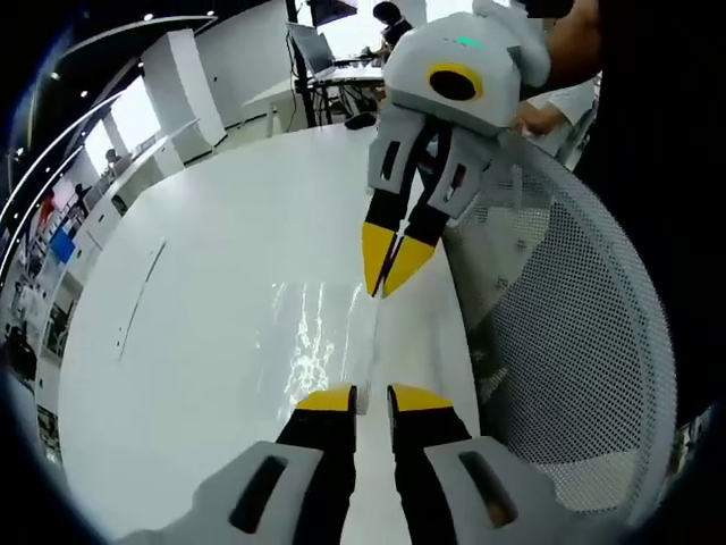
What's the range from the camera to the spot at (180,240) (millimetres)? 405 mm
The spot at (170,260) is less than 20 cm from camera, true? no
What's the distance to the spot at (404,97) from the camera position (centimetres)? 11.0 cm
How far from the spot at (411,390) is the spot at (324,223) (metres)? 0.311 m
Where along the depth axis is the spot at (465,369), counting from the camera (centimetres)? 21.6 cm
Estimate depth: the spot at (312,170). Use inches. 18.7 in
